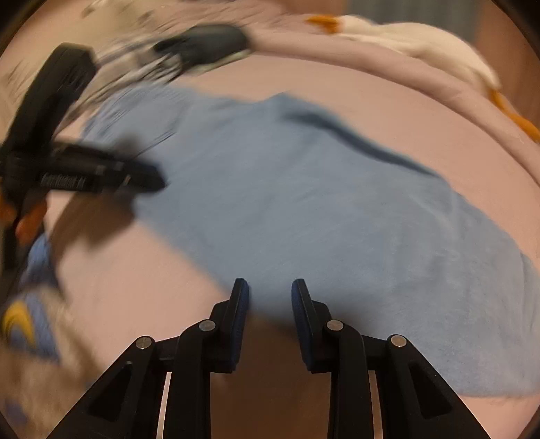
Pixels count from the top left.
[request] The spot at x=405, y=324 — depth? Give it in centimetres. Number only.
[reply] 9.4
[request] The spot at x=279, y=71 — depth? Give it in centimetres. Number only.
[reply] 33.5
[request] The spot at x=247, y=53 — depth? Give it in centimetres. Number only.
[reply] 42.4
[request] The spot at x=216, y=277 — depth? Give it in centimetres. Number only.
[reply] 12.1
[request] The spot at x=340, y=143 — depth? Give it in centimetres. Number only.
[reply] 17.5
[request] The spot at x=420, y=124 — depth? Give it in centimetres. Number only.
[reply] 21.4
